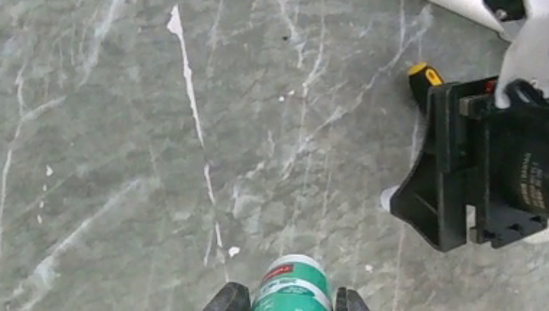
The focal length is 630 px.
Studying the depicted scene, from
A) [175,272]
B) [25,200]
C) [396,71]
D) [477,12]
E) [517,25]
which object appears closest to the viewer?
[517,25]

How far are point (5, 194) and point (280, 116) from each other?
0.20 m

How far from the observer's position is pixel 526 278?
0.55 m

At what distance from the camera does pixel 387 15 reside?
1.786 feet

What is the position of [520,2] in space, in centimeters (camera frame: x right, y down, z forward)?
(13.3, -8.2, 33.6)

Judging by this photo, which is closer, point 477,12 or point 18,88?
point 18,88

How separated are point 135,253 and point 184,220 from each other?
1.57 inches

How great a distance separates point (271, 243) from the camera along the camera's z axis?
44.6 centimetres

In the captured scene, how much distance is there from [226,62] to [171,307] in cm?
17.9

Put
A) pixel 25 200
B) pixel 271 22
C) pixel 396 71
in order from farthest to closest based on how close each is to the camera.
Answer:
pixel 396 71
pixel 271 22
pixel 25 200

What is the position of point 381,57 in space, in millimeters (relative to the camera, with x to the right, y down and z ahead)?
(91, -82, 531)

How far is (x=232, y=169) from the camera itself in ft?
1.47

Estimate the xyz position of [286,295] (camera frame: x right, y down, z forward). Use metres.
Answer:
(0.003, 0.029, 0.127)

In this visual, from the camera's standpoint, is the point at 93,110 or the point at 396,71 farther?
the point at 396,71

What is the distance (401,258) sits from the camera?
0.49 meters

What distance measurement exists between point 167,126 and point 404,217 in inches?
6.83

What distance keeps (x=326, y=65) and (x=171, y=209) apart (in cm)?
17.3

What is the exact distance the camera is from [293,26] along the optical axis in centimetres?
49.8

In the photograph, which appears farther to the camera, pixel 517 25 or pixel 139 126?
pixel 139 126

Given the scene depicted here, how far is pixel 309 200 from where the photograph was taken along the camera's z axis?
0.47 metres

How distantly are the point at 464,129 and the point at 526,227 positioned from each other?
75 mm

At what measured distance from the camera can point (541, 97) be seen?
0.35 m

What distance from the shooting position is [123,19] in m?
0.44
